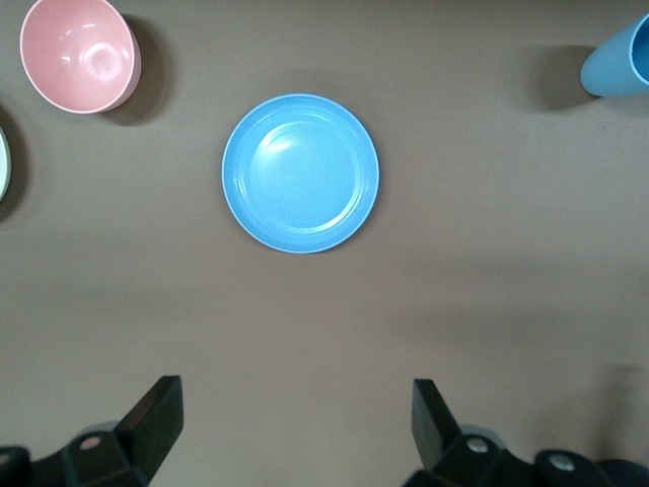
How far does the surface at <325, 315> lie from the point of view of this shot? 21.8 in
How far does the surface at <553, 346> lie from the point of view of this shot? 21.5 in
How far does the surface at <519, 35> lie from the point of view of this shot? 18.8 in
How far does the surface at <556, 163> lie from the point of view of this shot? 19.8 in
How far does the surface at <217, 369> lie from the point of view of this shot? 22.7 in
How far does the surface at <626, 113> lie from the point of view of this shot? 19.2 in
